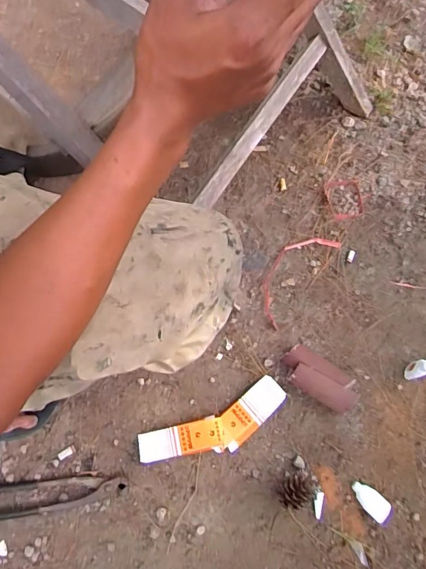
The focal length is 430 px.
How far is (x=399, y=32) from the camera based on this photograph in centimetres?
94.9

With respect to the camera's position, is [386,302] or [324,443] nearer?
[324,443]

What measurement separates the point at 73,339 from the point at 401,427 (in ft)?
1.876

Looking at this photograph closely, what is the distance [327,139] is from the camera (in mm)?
852

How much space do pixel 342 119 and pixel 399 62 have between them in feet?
0.645

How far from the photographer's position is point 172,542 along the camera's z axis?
61.5cm

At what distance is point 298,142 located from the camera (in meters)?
0.849

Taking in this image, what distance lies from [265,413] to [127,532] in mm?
259

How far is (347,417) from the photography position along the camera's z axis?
680 mm

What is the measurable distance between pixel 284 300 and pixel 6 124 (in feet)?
1.712

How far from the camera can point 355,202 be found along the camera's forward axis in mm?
808

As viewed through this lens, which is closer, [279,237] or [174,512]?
[174,512]

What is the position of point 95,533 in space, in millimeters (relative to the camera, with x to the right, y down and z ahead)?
(-166, 351, 614)

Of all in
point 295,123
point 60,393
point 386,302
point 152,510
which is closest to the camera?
point 60,393

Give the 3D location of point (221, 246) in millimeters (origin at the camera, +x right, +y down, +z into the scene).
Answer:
(11, -46, 524)

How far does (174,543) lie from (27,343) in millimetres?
466

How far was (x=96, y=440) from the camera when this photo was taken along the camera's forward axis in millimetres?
658

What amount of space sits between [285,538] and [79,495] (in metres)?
0.301

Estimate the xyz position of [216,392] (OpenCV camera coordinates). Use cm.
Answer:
(0.5, 17.0, 68.7)

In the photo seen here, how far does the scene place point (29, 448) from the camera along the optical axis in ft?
2.141

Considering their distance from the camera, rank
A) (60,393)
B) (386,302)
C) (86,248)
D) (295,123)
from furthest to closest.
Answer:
(295,123) > (386,302) > (60,393) > (86,248)

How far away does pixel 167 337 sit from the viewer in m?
0.458

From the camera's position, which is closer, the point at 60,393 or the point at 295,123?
the point at 60,393
